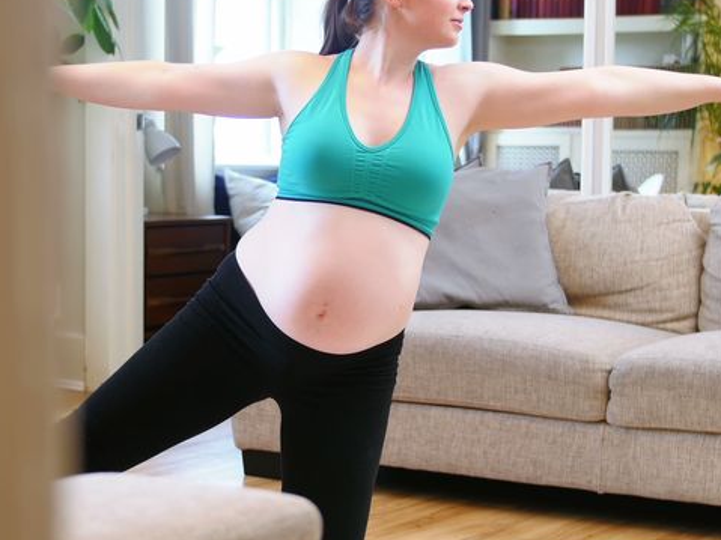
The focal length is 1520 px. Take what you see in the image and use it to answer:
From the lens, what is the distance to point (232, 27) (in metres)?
6.79

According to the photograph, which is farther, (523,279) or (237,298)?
(523,279)

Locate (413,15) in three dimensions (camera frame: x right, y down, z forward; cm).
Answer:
(10, -48, 286)

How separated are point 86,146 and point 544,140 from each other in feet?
6.68

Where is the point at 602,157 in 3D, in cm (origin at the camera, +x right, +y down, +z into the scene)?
(94, -44, 597)

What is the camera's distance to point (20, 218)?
38cm

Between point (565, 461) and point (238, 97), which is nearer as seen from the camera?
point (238, 97)

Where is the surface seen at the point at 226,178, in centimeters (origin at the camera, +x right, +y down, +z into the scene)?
(-48, -33, 546)

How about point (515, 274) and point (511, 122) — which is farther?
point (515, 274)

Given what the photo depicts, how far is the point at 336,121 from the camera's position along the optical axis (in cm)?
275

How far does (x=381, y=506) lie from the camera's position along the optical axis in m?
3.69

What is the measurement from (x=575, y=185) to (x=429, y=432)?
234 centimetres

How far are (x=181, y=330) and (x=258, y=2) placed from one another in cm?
444

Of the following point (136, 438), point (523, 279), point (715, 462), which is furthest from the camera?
point (523, 279)

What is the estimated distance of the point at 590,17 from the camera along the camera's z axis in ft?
19.6

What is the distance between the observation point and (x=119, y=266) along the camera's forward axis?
5505 mm

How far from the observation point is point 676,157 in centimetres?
582

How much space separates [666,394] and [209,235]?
9.65 feet

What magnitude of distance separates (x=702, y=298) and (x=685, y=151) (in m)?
1.86

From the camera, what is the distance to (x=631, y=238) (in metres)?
4.11

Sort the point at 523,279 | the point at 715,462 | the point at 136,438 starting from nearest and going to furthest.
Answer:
the point at 136,438 → the point at 715,462 → the point at 523,279

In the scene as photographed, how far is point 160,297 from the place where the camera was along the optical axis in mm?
5752

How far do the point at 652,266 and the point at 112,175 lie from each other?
2.17 m
